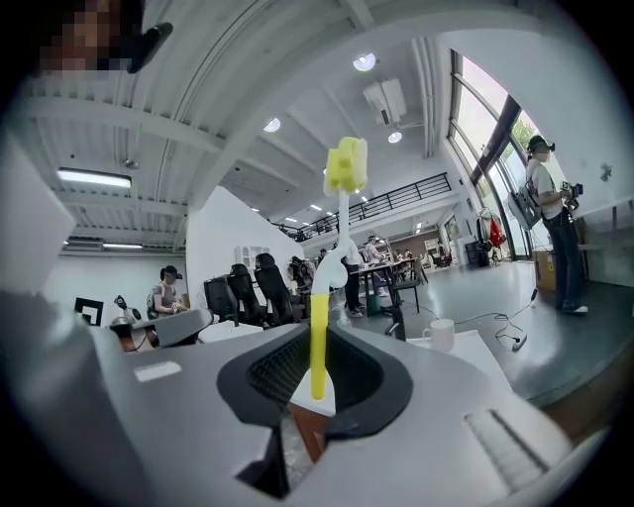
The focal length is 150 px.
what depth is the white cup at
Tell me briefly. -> Relative to the camera, the white cup sits at a depth of 0.38 m.
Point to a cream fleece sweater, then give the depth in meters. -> This photo doesn't show any cream fleece sweater.
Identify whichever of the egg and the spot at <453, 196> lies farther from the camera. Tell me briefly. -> I don't see any egg in this image.
